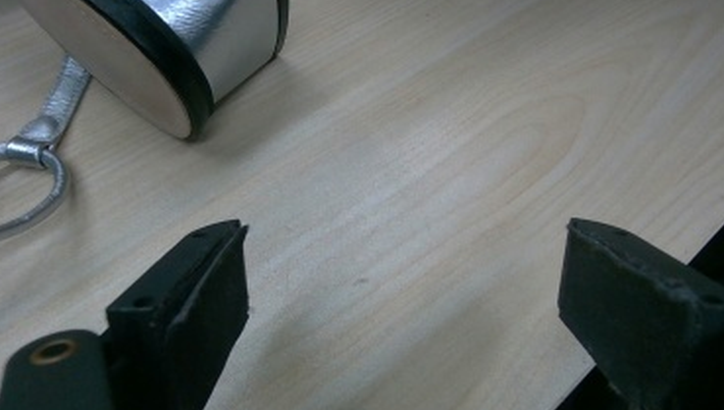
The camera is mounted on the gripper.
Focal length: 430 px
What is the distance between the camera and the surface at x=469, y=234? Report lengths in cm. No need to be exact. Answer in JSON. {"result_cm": 13}
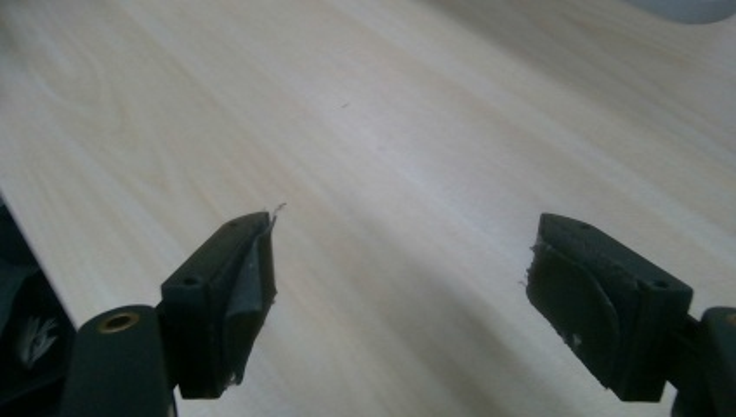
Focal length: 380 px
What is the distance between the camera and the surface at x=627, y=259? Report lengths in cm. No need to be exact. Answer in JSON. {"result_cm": 7}
